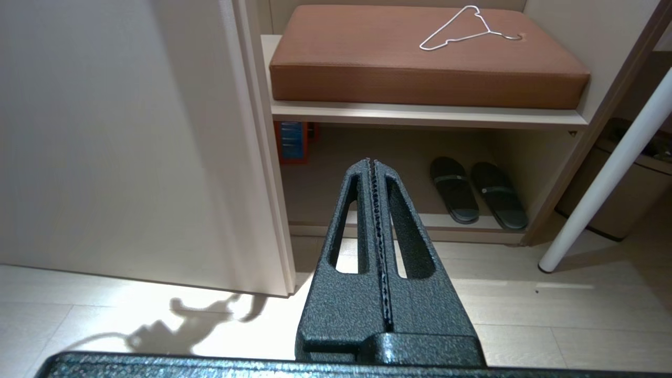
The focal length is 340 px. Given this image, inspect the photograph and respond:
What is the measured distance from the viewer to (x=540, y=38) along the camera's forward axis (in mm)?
839

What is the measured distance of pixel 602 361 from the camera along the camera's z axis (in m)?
0.777

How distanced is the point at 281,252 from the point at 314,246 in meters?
0.242

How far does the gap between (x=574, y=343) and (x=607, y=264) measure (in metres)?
0.304

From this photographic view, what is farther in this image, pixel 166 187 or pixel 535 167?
pixel 535 167

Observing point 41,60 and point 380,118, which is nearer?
point 41,60

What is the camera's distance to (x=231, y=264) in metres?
0.822

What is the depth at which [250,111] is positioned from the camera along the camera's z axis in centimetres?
52.6

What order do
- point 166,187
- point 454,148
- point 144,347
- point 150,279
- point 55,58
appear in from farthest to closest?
point 454,148, point 150,279, point 144,347, point 166,187, point 55,58

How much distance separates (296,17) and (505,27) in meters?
0.567

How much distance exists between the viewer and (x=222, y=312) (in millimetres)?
869

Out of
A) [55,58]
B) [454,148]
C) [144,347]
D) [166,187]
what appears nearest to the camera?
[55,58]

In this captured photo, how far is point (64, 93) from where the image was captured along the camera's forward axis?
546 millimetres

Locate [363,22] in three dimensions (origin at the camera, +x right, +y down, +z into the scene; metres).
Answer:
(0.073, -0.439, 0.899)

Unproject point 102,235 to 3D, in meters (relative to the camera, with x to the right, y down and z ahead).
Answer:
(-0.556, 0.113, 0.805)

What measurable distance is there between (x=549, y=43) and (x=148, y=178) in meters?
0.955

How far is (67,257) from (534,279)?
50.06 inches

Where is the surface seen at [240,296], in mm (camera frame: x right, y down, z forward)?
(-255, 288, 902)

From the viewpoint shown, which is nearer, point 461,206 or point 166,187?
point 166,187

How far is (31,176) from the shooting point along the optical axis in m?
0.695

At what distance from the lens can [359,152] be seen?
1220 mm

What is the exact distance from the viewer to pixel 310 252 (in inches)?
38.95

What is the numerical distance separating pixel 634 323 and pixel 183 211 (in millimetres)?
1129
